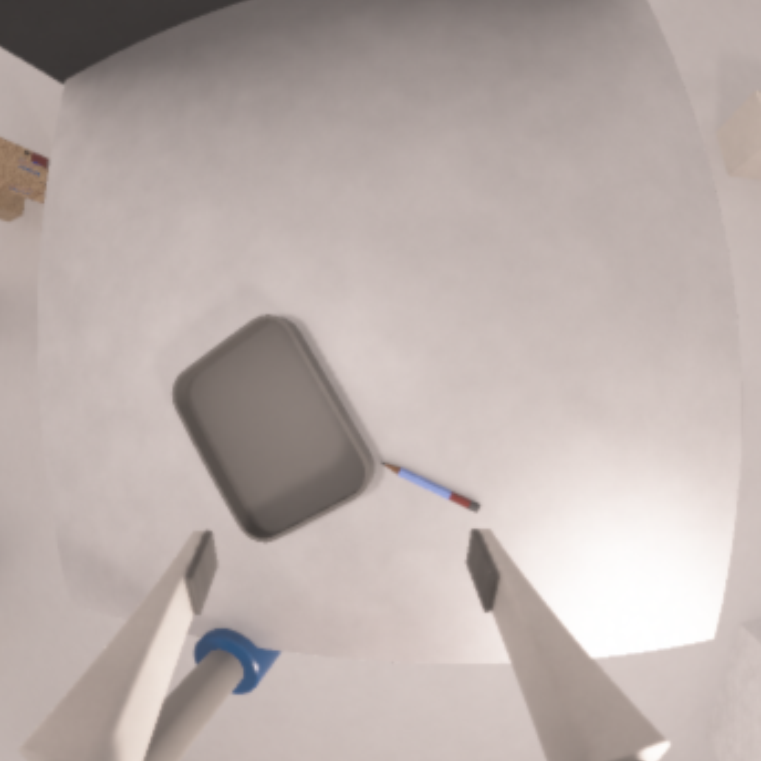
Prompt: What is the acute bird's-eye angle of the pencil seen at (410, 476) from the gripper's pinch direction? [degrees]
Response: 24°

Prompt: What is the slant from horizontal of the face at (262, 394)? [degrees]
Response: 0°

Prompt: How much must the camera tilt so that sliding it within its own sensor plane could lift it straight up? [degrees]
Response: 80°

